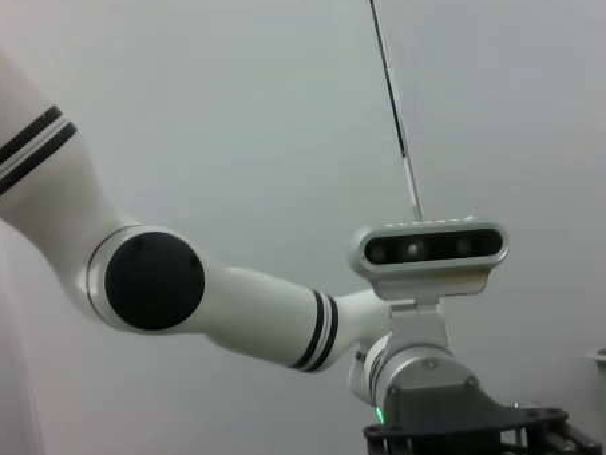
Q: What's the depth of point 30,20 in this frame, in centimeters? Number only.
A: 72.4
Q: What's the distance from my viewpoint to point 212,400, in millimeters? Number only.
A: 715
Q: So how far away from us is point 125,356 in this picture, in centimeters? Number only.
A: 71.5
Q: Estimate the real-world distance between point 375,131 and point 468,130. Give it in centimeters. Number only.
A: 8.6
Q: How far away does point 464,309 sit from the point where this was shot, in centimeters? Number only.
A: 72.5
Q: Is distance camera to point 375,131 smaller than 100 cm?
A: Yes
